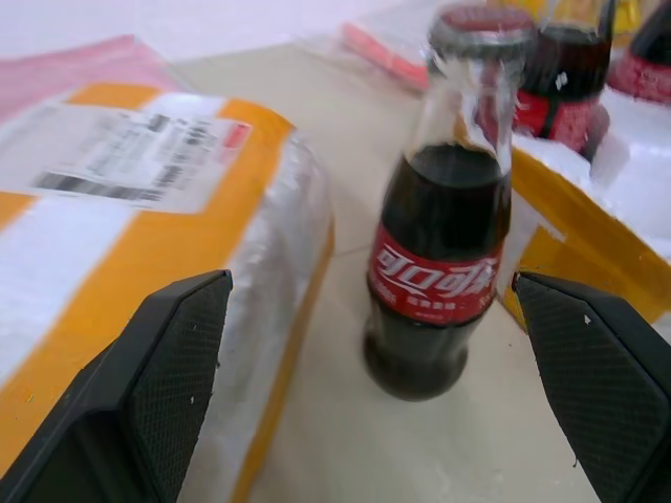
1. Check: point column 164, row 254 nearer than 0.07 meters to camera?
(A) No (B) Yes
(A)
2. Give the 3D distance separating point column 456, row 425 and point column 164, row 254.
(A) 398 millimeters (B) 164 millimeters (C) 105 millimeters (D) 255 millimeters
(B)
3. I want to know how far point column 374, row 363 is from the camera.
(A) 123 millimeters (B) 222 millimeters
(B)
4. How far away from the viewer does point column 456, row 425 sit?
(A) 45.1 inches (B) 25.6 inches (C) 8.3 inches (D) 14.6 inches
(C)
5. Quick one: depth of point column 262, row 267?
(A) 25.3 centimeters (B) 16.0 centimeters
(B)
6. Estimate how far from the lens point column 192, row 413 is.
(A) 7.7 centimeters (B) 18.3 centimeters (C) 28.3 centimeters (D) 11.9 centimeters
(A)
